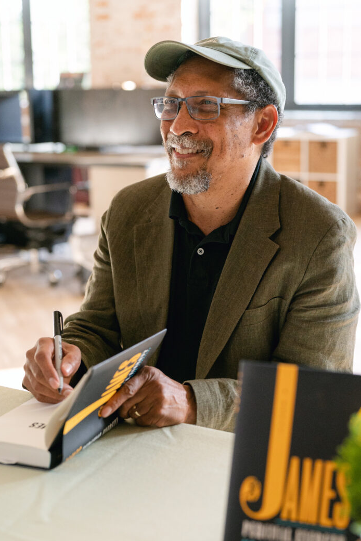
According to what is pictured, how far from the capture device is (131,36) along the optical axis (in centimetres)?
673

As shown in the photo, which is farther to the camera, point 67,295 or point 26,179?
point 26,179

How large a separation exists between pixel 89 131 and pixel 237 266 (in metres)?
4.61

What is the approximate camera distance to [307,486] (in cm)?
62

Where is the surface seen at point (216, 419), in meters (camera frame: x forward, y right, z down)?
(1.22, 0.07, 0.29)

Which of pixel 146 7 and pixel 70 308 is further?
pixel 146 7

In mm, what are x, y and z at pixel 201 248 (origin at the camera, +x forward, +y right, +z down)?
(1451, 47, -52)

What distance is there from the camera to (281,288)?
1.33 metres

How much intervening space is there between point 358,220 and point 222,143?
5441mm

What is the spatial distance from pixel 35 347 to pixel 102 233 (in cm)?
46

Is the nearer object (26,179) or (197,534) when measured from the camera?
(197,534)

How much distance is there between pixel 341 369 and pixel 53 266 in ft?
14.1

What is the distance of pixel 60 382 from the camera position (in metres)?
1.13

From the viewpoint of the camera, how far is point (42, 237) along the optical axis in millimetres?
4973

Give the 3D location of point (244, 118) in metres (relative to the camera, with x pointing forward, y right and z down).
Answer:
(1.41, 0.14, -0.34)

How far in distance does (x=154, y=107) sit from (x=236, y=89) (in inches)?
8.8

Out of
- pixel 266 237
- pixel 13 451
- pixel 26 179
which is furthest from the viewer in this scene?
pixel 26 179

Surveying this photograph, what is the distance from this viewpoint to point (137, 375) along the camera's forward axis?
3.60 feet

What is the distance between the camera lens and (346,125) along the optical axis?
678 centimetres

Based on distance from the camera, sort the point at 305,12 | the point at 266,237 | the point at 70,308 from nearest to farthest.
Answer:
the point at 266,237 < the point at 70,308 < the point at 305,12

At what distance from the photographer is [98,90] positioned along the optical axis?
5574 mm

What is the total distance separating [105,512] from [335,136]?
5.72m

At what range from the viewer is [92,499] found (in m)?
0.86
